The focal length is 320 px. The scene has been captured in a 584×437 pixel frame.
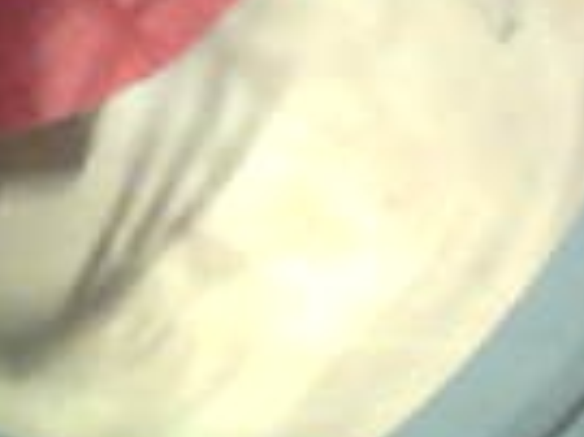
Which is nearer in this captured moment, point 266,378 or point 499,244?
point 266,378

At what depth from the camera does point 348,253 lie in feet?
0.447

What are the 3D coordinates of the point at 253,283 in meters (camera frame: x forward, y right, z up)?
(0.127, -0.015, -0.024)

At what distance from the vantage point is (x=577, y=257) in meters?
0.543

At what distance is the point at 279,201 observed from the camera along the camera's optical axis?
0.359ft

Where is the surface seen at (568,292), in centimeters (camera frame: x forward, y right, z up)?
(54.5, 56.2, -20.1)

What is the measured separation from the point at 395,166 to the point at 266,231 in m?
0.054

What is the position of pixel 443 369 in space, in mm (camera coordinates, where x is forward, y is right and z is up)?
(286, 132, -152)

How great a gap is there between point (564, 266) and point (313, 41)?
0.765 meters

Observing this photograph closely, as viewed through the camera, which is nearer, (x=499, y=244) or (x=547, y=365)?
(x=499, y=244)

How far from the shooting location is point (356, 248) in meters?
0.137

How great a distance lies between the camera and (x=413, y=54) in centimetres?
9.3

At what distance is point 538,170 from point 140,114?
214mm

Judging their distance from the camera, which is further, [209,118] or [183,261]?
[183,261]

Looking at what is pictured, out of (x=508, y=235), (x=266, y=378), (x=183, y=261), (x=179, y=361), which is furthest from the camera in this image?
(x=508, y=235)

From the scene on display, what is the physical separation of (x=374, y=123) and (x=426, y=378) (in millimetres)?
264

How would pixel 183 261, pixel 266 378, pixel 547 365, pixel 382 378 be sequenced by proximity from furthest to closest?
1. pixel 547 365
2. pixel 382 378
3. pixel 266 378
4. pixel 183 261

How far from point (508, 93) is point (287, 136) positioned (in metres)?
0.108

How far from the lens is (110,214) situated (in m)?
0.093

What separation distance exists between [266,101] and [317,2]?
0.104ft

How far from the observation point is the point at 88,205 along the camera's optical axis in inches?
3.53

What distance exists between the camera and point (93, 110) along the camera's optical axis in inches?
2.97

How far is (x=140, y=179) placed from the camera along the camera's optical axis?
9.0 cm
